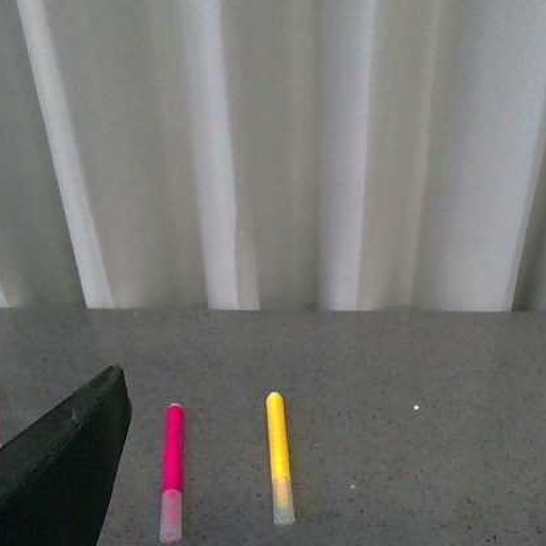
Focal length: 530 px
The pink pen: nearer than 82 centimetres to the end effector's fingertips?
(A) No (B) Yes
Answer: (B)
